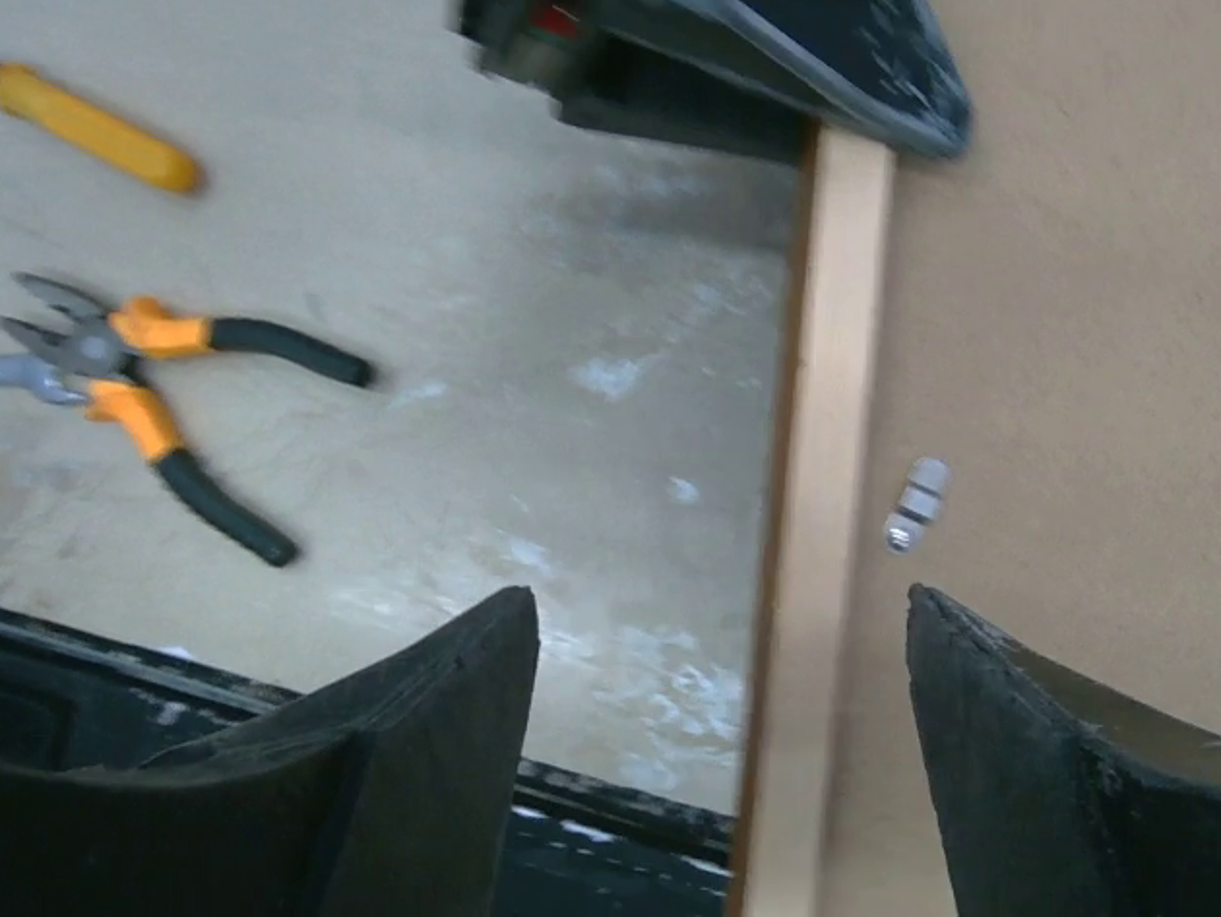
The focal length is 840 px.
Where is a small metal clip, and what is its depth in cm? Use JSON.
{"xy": [917, 508], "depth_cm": 19.4}
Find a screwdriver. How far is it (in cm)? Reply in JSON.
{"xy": [39, 101], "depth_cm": 29.3}
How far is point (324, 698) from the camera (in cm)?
9.3
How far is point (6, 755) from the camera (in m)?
0.32
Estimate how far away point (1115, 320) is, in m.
0.20
